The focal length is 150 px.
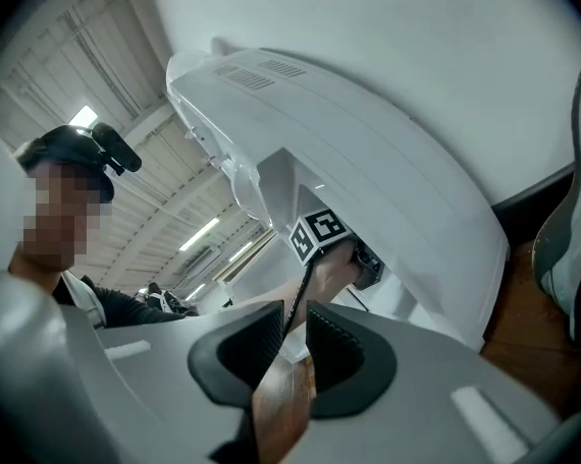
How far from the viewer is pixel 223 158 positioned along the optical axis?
401mm

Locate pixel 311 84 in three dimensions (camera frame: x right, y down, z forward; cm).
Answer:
(3.3, -26.4, 21.1)

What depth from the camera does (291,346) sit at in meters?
0.44

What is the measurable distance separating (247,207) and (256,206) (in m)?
0.02

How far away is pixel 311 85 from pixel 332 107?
0.08 m

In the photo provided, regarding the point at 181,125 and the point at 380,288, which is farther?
the point at 181,125

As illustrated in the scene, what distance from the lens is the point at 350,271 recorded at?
0.821 feet

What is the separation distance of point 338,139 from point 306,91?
0.427ft

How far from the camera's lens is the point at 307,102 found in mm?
195

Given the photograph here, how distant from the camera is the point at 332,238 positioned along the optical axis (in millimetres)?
236

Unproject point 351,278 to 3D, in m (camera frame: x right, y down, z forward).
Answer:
(0.104, 0.081, 0.249)

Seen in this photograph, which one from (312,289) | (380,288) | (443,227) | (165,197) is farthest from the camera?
(165,197)

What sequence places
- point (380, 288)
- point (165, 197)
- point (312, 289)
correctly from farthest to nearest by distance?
point (165, 197)
point (380, 288)
point (312, 289)

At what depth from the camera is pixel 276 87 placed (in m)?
0.21

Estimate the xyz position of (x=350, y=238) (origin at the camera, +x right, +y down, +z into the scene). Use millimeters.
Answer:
(100, 11, 249)

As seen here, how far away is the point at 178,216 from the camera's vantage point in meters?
2.86

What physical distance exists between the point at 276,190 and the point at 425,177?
21.8 cm

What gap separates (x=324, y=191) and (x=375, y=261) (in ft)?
0.53

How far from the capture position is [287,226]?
1.369 ft

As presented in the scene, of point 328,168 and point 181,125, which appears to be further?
point 181,125

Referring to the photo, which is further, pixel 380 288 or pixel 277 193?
pixel 380 288

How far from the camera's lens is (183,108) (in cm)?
28.4

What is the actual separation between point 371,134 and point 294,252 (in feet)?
1.13
